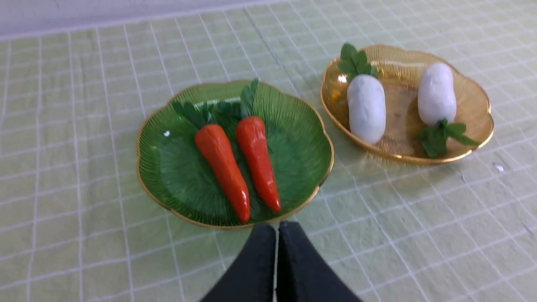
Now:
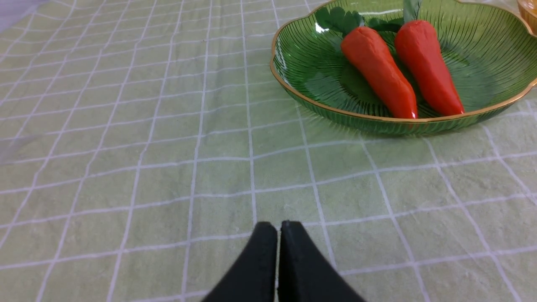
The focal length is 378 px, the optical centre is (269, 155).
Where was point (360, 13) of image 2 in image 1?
[208, 102]
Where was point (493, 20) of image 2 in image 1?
[305, 115]
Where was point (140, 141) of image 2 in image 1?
[26, 250]
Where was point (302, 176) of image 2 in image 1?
[170, 271]
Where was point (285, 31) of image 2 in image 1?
[147, 125]
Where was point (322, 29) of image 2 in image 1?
[179, 118]
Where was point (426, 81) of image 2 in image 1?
[256, 177]
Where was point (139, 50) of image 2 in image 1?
[4, 133]
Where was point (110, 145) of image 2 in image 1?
out of view
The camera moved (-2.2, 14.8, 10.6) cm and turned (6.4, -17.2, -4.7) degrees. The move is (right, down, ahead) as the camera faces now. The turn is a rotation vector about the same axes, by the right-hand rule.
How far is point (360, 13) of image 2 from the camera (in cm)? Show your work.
Same point in image 1: (208, 102)
Lens distortion: small
Corrected for the turn = (208, 102) rotated by (-6.4, 17.2, 4.7) degrees = (325, 145)
Shift in y = 145 − 13 = 132 px
Pixels from centre = 145 − 155 = -10 px
Depth = (focal length × move down − pixels from centre × move ahead) / shift = (378 × 14.8 − (-10) × 10.6) / 132 = (5594.4 − (-106)) / 132 = 5700.4 / 132 = 43.2 cm
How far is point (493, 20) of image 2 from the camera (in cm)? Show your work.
Same point in image 1: (305, 115)
Lens distortion: small
Corrected for the turn = (305, 115) rotated by (-6.4, 17.2, 4.7) degrees = (428, 164)
Shift in y = 164 − 20 = 144 px
Pixels from centre = 164 − 155 = 9 px
Depth = (focal length × move down − pixels from centre × move ahead) / shift = (378 × 14.8 − 9 × 10.6) / 144 = (5594.4 − 95.4) / 144 = 5499 / 144 = 38.2 cm
